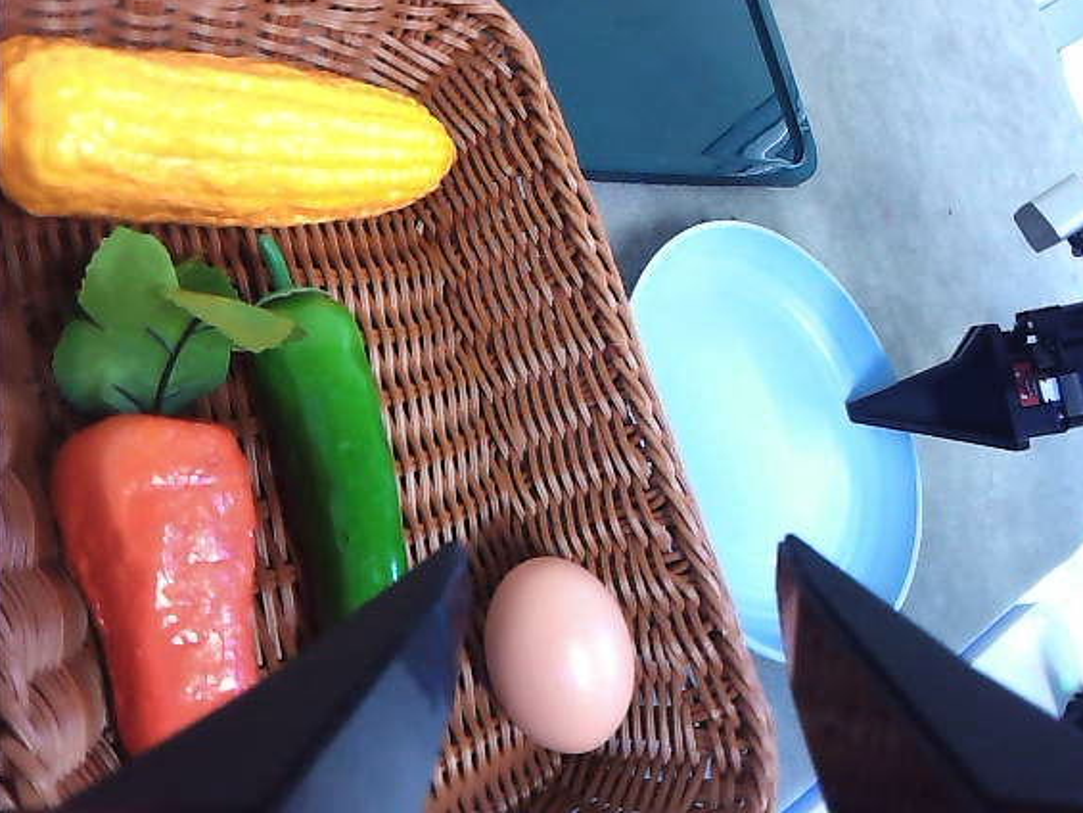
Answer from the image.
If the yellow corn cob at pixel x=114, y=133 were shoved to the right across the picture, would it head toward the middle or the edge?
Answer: the middle
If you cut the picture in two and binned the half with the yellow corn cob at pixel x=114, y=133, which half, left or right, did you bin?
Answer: left
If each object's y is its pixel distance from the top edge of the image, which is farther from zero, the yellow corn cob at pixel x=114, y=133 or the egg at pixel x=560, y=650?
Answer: the egg
